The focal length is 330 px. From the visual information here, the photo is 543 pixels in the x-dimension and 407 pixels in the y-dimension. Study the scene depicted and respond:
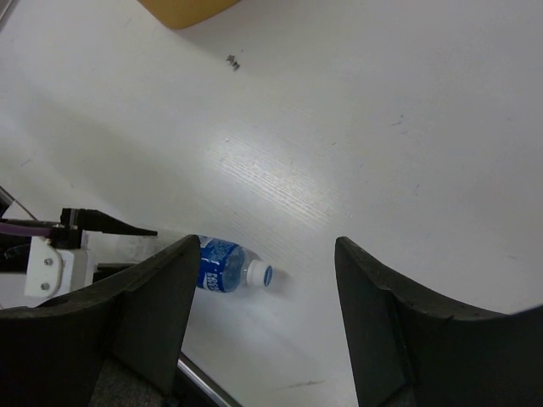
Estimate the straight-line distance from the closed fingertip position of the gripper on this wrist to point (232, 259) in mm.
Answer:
242

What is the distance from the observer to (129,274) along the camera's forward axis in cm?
9.8

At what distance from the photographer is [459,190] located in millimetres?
380

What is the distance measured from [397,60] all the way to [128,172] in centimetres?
42.5

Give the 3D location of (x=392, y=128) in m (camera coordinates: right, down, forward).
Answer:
(0.142, -0.091, 0.415)

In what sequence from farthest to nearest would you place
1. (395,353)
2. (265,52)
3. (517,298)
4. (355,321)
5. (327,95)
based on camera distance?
1. (265,52)
2. (327,95)
3. (517,298)
4. (355,321)
5. (395,353)

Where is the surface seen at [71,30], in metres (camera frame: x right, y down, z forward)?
(-0.392, -0.322, 0.622)

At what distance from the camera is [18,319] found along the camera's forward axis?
0.160 ft

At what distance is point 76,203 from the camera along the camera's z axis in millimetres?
544

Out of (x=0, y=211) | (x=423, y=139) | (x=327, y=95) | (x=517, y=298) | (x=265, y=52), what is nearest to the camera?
(x=517, y=298)

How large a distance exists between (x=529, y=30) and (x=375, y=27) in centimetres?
17.7

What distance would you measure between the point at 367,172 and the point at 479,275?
0.17 m

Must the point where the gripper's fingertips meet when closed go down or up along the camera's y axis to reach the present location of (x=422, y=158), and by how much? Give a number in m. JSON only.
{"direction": "up", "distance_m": 0.071}

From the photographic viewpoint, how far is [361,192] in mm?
412

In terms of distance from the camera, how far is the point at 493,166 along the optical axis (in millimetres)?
374

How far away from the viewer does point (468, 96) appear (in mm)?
395

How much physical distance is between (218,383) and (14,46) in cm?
74.9

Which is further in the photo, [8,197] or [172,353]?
[8,197]

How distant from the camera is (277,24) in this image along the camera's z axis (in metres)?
0.49

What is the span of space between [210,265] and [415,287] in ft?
1.01

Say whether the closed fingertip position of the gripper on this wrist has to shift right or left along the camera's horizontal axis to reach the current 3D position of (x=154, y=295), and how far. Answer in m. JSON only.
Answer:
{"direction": "left", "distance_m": 0.031}

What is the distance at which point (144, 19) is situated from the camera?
57.1 cm

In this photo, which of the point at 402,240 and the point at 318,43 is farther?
the point at 318,43

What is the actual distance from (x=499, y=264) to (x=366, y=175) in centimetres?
17.4

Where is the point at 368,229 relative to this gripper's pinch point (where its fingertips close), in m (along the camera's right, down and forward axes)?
(0.114, 0.015, 0.253)

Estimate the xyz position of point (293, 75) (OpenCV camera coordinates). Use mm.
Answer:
(21, -176, 468)

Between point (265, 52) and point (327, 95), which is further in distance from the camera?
point (265, 52)
